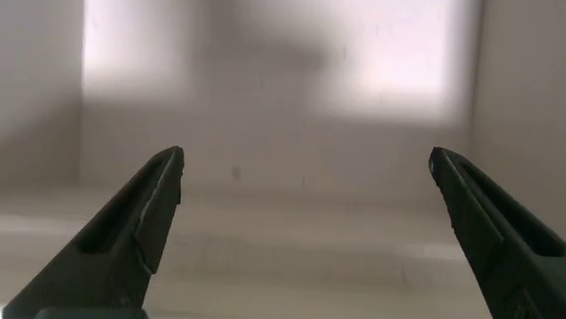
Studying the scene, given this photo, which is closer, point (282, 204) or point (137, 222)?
point (137, 222)

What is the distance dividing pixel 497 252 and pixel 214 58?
0.850 feet

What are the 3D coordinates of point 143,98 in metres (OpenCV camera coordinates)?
(-0.119, -0.052, 0.279)

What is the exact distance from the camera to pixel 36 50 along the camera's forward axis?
216mm

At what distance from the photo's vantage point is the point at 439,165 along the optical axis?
0.119m

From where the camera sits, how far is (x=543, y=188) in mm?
196

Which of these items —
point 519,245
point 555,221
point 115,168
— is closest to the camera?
point 519,245

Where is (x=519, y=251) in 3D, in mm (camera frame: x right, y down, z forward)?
(57, 22, 78)

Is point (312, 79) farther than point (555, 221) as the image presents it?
Yes

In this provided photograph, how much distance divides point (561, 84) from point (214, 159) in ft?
0.812

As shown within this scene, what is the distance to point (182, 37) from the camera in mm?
284

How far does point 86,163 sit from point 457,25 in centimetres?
34.1

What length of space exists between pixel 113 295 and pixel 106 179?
0.234 meters

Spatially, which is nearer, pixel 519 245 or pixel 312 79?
pixel 519 245

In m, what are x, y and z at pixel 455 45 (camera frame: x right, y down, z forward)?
(0.151, -0.100, 0.284)

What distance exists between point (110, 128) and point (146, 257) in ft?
0.724

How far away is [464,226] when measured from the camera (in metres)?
0.101

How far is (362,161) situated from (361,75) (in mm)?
77

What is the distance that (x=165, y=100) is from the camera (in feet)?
0.930

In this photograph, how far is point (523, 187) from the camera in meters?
0.212

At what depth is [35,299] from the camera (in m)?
0.063

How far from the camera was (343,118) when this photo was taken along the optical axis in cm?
29.4

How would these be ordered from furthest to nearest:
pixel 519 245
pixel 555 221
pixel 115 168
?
pixel 115 168 → pixel 555 221 → pixel 519 245
